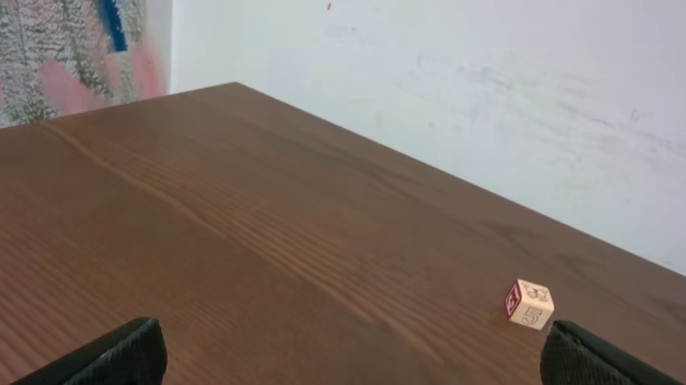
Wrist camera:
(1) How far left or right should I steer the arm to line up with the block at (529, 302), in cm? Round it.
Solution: That's 16 cm to the right.
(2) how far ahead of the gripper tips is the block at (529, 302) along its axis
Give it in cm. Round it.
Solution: 22 cm more.
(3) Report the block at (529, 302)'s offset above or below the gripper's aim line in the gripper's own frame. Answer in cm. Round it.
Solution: You'd move 17 cm down.
